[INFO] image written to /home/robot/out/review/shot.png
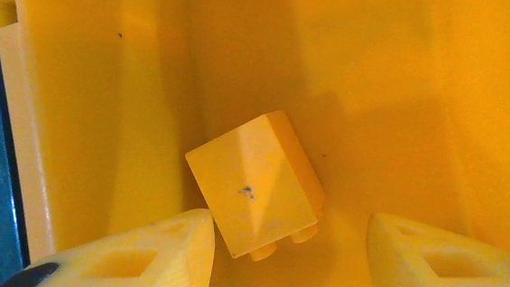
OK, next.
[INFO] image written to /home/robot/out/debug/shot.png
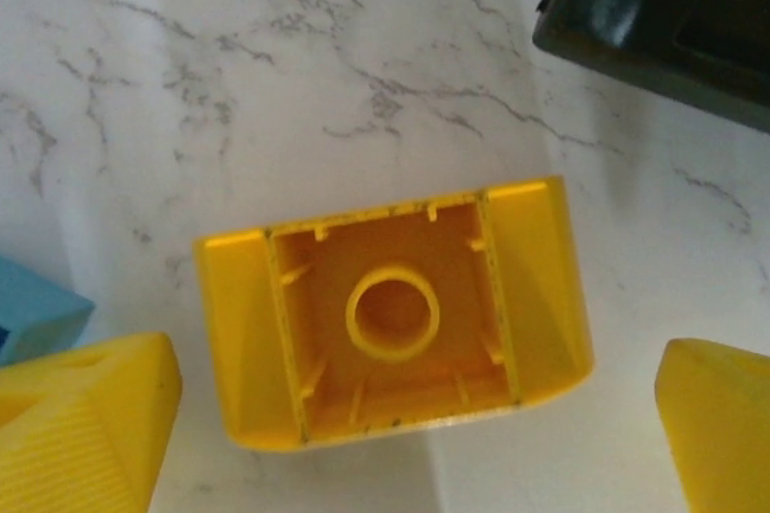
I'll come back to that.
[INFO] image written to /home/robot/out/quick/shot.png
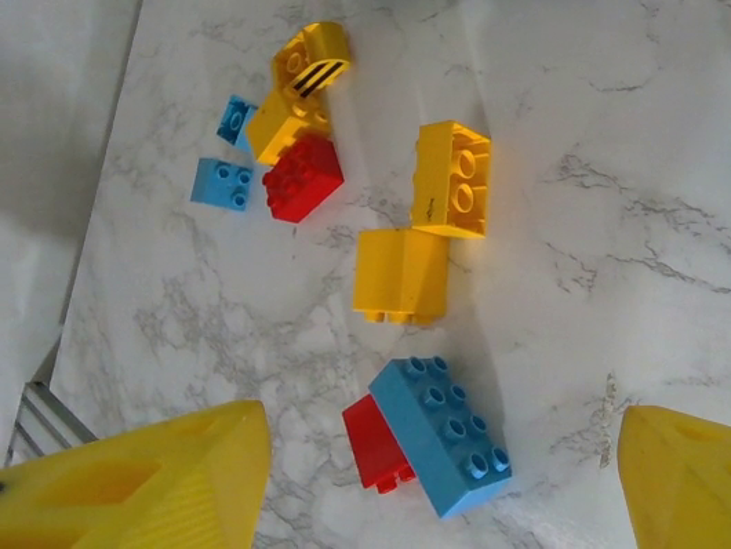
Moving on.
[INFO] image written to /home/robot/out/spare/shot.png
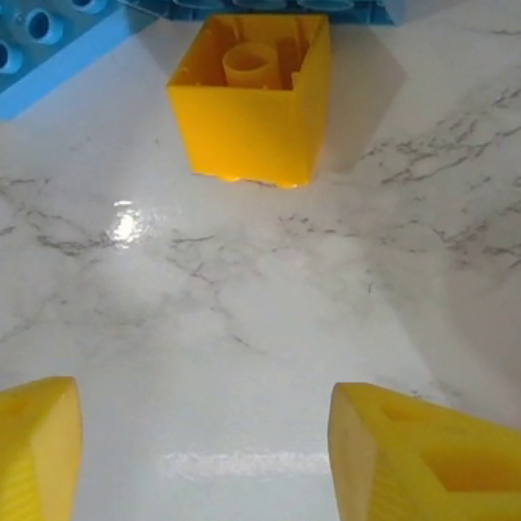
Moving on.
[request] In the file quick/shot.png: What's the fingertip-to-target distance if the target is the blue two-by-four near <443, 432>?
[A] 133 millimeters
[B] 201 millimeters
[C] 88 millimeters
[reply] [A] 133 millimeters
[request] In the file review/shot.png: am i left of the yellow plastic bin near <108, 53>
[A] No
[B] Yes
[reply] [A] No
